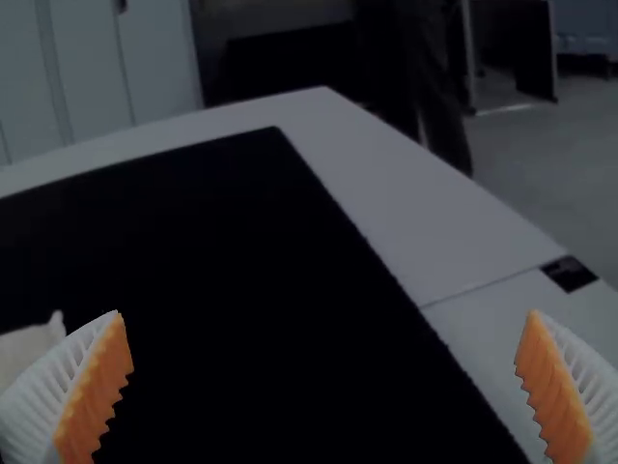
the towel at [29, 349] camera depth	417 mm.
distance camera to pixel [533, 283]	471 mm.
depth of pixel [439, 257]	528 mm.
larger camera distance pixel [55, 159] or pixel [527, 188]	Pixel [527, 188].
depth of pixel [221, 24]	3659 mm.
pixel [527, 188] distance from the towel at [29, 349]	2292 mm.
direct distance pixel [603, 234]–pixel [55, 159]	1959 mm.
